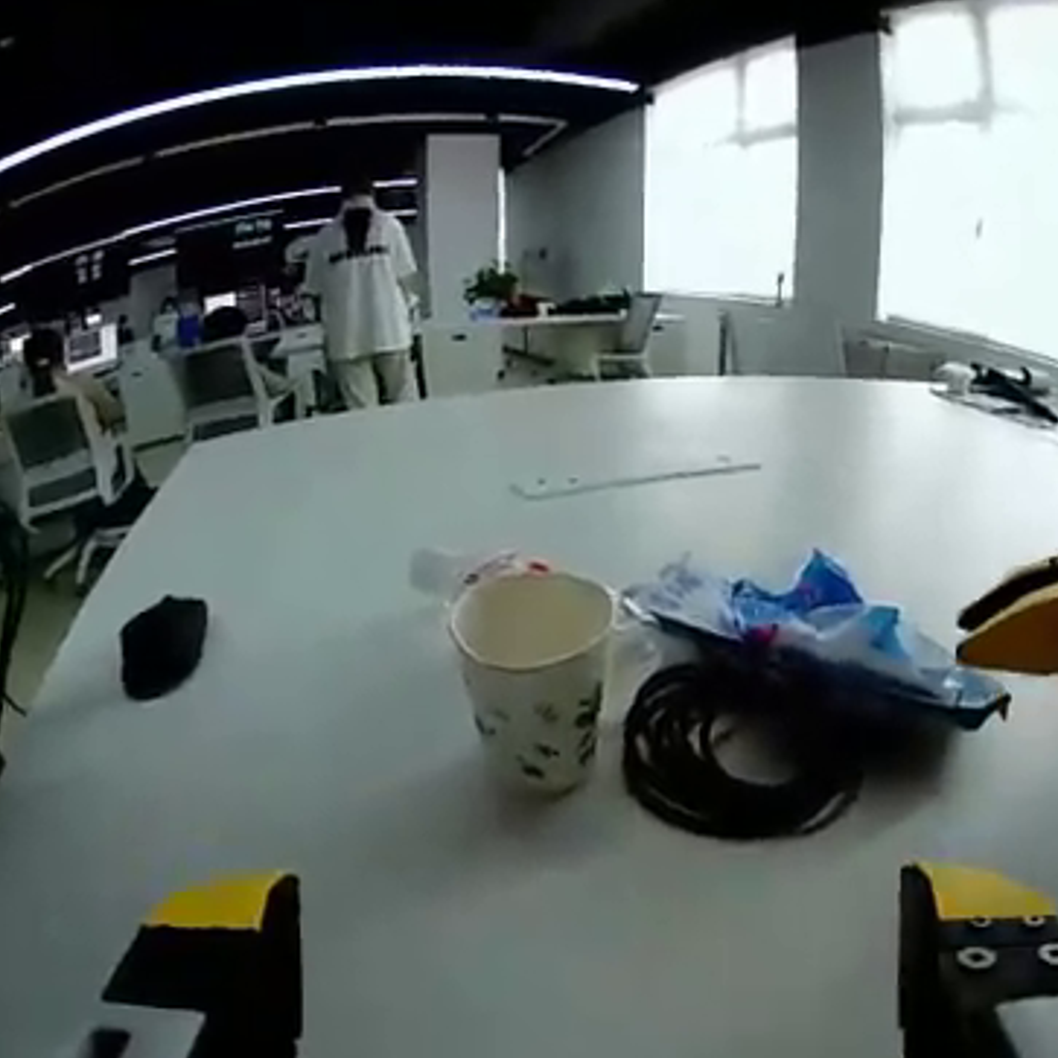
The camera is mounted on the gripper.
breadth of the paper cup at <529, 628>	5.4 centimeters
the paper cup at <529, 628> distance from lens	27.8 centimeters
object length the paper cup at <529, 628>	9.6 centimeters
